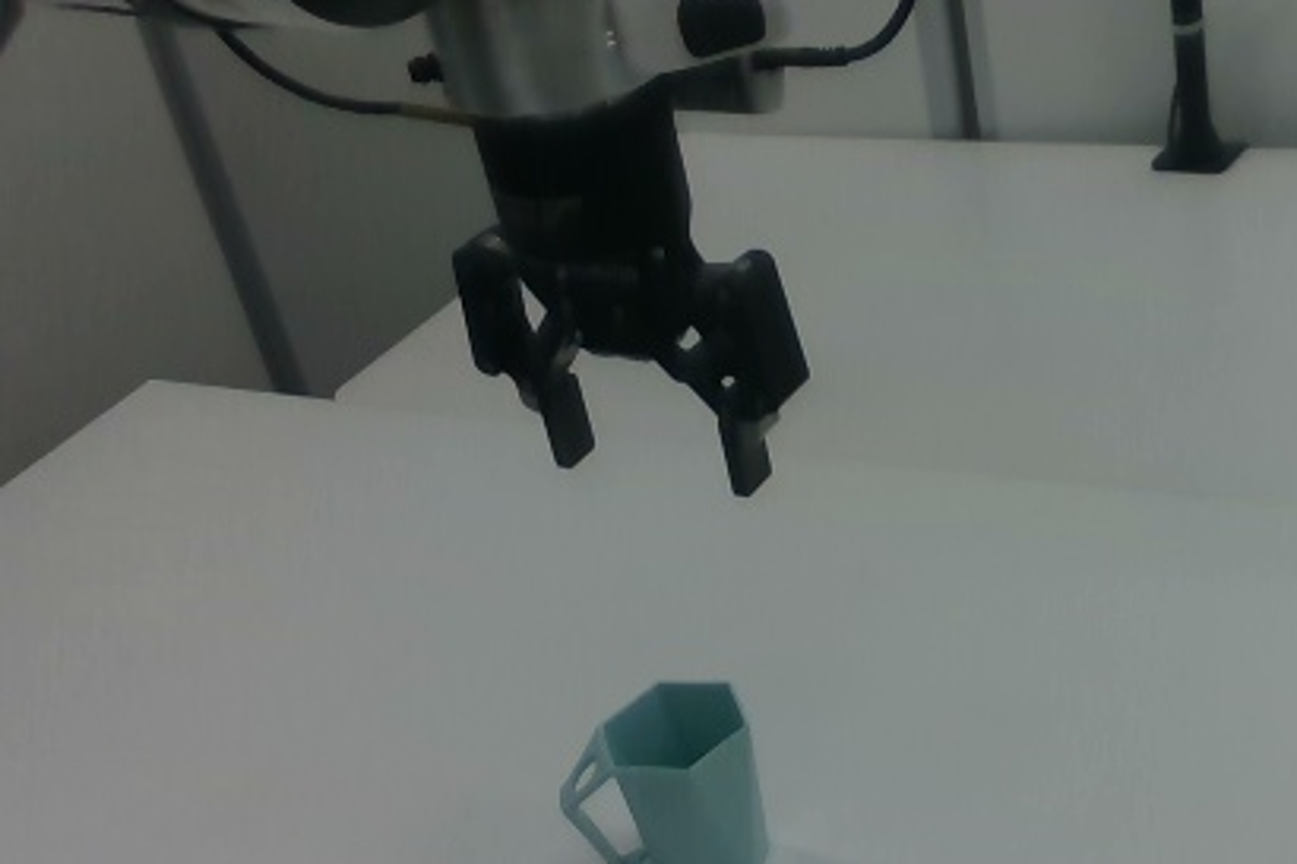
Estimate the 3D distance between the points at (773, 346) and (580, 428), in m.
0.118
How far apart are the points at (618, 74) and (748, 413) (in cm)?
14.3
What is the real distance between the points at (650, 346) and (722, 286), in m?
0.048
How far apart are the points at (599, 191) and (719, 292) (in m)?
0.058
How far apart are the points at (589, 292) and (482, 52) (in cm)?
11.4
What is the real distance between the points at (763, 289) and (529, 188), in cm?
9.5
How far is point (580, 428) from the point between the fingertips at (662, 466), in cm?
4.4
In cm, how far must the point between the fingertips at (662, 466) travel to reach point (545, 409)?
5.5
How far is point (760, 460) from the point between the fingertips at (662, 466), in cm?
5.8
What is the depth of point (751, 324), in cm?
73.0
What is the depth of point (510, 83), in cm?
67.8
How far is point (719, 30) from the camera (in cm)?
69.6
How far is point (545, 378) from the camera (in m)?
0.803
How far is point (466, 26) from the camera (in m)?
0.670
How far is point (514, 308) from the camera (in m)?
0.805
